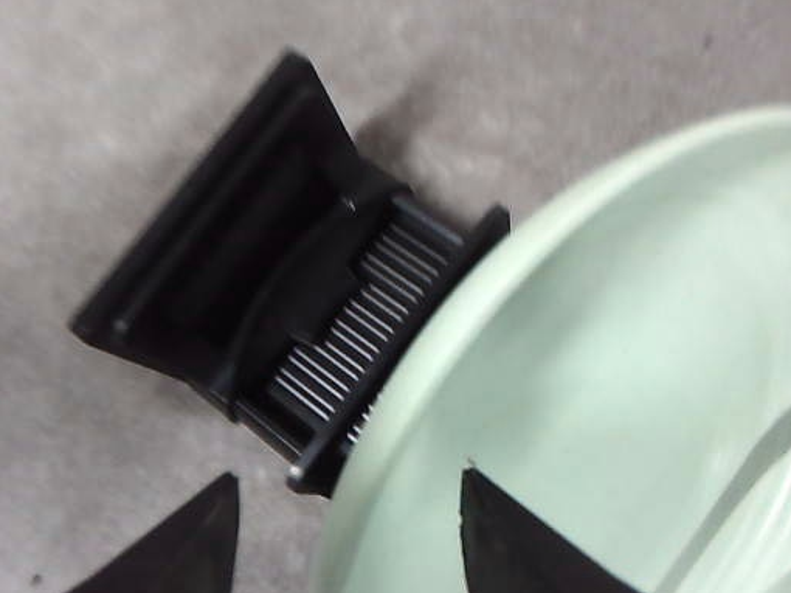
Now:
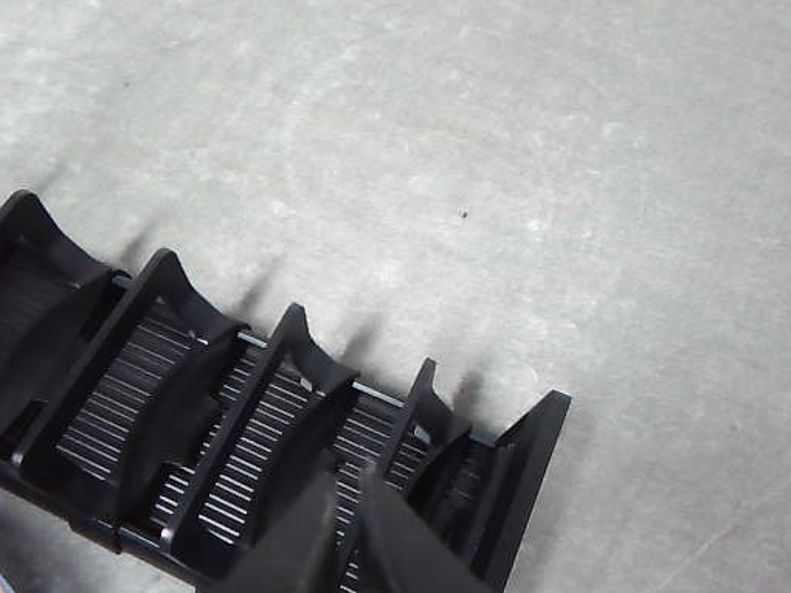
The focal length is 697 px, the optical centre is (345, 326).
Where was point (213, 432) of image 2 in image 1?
out of view
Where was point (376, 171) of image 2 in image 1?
out of view
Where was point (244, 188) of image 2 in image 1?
out of view
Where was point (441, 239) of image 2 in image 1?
out of view
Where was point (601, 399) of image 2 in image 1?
out of view
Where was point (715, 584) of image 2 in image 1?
out of view
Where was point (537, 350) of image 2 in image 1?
out of view
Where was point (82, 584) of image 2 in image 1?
out of view
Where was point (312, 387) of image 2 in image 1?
out of view
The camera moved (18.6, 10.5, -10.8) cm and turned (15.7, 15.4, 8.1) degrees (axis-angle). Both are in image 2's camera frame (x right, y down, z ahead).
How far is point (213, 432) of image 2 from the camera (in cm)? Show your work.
Same point in image 1: out of view, so can't triangulate
Depth ~ 32.6 cm
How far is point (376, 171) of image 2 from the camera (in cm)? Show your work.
Same point in image 1: out of view, so can't triangulate
Depth ~ 40.3 cm
